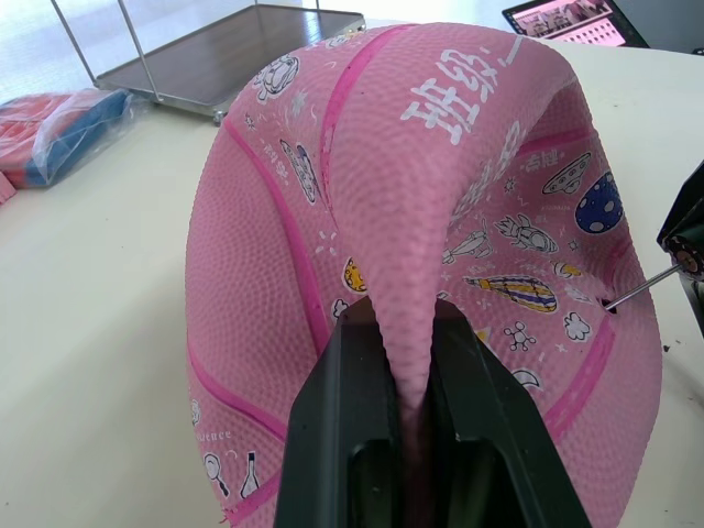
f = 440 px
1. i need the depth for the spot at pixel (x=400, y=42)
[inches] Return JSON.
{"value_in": 3.6}
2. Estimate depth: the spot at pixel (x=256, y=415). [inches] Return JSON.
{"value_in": 4.1}
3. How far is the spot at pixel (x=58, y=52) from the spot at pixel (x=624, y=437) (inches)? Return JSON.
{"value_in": 23.2}
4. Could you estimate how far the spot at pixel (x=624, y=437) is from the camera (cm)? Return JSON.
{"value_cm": 10.8}
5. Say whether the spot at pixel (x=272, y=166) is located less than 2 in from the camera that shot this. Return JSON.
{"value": false}
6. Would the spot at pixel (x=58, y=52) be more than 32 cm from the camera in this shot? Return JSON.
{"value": true}
